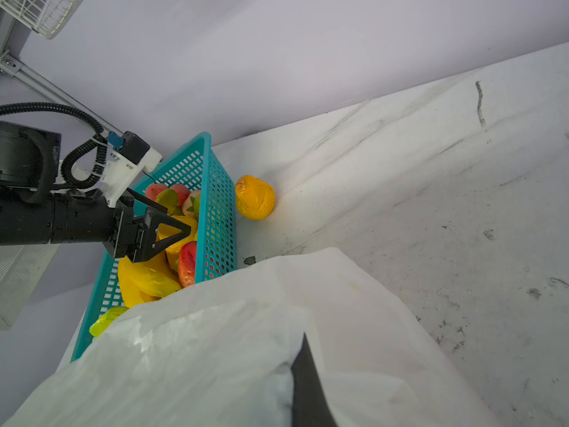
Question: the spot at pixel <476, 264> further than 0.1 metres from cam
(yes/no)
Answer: Yes

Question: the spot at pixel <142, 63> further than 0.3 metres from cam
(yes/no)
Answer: Yes

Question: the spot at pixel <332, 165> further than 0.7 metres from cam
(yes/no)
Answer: No

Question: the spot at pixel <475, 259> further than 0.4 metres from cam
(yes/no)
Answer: No

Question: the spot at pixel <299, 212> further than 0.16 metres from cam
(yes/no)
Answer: Yes

